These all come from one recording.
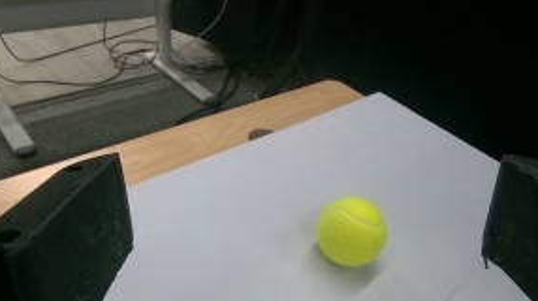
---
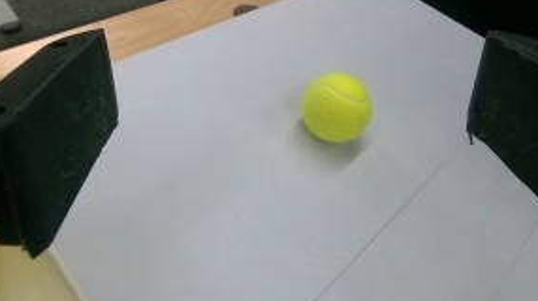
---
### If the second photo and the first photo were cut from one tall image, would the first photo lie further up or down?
up

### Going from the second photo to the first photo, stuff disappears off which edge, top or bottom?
bottom

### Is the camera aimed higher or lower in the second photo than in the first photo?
lower

